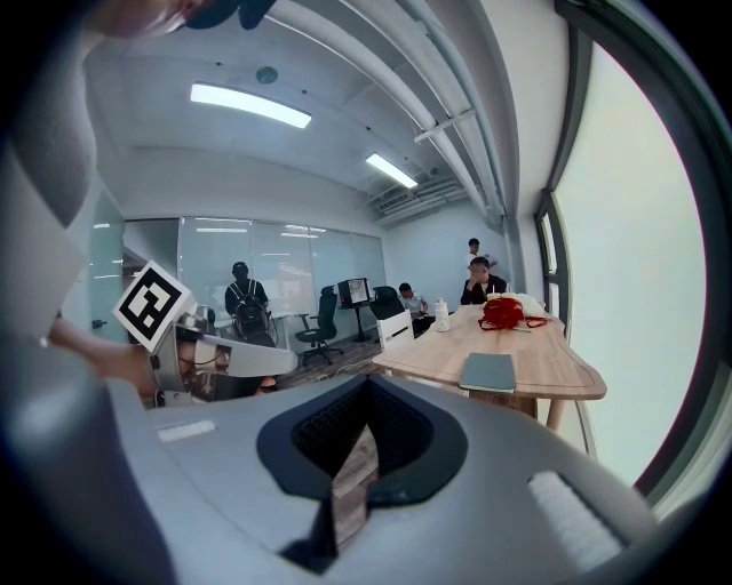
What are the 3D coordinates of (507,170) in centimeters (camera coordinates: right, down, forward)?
(132.1, -114.1, 117.2)

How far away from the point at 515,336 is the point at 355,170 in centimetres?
361.3

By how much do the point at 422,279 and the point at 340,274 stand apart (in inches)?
77.28

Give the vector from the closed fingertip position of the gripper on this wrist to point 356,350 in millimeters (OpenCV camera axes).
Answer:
(-191, 936, 2649)

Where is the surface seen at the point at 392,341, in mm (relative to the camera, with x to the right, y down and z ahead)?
(147, 303, 1001)

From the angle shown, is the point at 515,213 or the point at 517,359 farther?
the point at 515,213

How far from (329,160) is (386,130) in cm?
116.5

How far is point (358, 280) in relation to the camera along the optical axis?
133.21 inches

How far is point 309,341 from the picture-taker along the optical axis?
2453mm

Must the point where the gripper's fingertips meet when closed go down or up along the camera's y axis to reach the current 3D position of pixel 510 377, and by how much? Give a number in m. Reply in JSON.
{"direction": "down", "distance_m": 0.187}

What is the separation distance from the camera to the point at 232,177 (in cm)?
208.4

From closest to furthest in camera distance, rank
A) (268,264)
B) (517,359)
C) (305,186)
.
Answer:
(517,359), (268,264), (305,186)

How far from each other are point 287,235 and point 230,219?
1004 mm

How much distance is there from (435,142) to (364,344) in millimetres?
2931

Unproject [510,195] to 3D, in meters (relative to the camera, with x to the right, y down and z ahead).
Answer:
(1.806, -1.203, 1.652)

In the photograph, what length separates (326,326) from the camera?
2524 mm

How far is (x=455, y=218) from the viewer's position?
11.046ft

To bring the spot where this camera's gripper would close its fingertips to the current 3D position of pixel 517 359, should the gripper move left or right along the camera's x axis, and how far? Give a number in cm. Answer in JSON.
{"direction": "right", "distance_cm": 51.9}

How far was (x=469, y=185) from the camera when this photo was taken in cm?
150.7

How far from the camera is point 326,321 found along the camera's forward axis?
2.540 metres

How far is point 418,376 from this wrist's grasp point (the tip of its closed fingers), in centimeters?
51.0

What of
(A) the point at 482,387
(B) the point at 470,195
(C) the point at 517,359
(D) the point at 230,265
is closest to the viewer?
(A) the point at 482,387

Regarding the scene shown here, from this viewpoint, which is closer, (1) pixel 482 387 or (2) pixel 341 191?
(1) pixel 482 387

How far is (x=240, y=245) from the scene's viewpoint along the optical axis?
7.587 feet

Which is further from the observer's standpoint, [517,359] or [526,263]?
[526,263]

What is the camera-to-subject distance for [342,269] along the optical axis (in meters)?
3.719

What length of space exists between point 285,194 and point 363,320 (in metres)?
2.974
